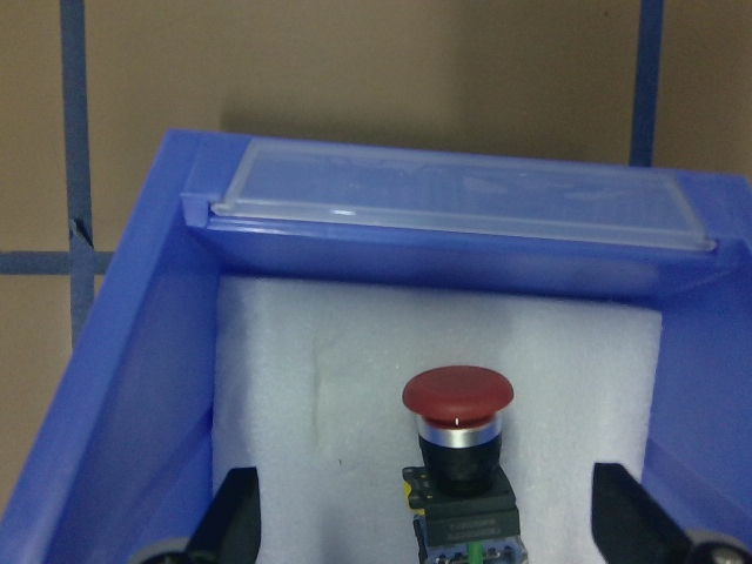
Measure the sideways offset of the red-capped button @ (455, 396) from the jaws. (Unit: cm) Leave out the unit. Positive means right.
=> 1.3
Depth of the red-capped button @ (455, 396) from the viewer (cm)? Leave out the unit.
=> 18.0
